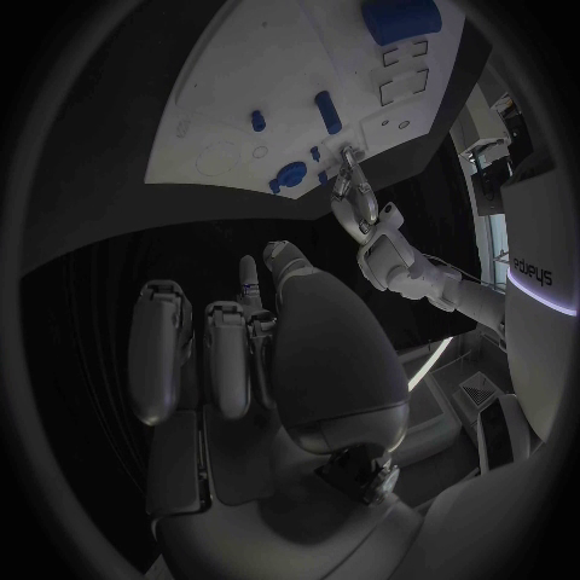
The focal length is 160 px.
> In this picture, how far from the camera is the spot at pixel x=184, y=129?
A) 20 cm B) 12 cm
B)
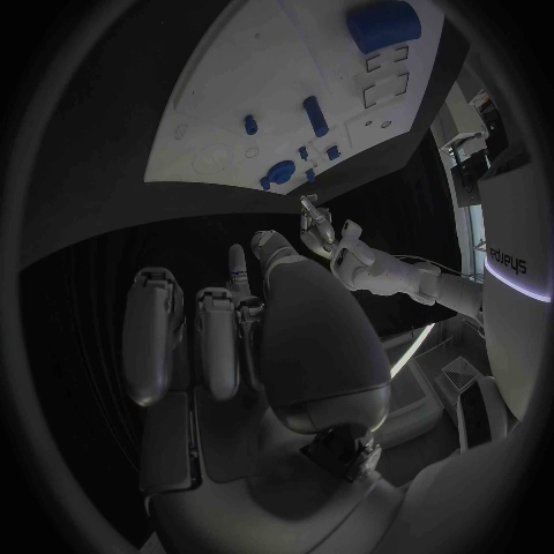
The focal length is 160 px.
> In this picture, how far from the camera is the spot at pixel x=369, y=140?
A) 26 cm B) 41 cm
A)
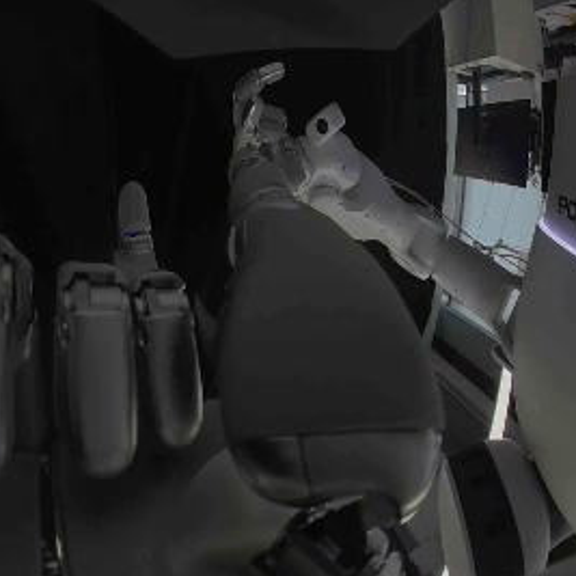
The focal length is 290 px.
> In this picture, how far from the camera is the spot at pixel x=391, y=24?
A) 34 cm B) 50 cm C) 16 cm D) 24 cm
B)
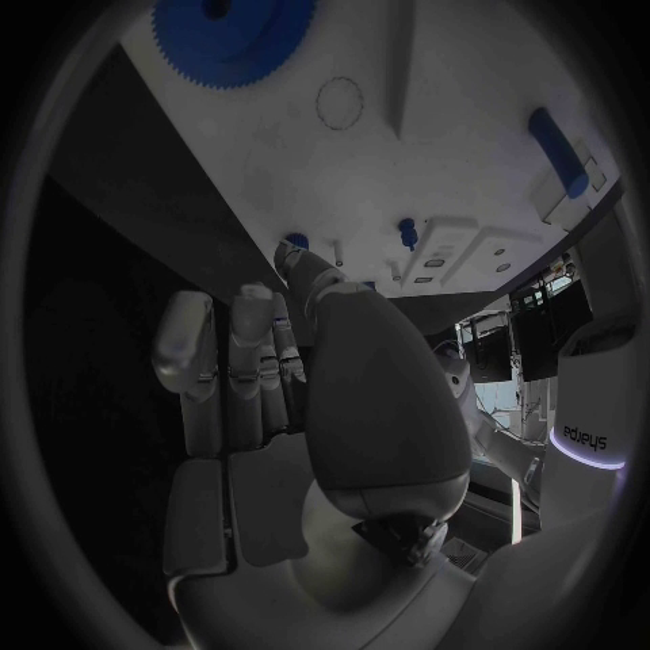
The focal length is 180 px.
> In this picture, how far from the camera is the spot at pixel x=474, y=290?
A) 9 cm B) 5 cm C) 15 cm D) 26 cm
D)
